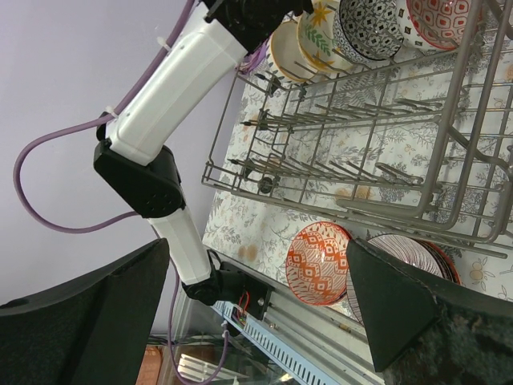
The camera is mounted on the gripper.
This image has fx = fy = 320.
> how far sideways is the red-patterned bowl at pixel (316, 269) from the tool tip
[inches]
3.5 inches right, more or less.
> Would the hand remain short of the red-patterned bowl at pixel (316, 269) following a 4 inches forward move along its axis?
Yes
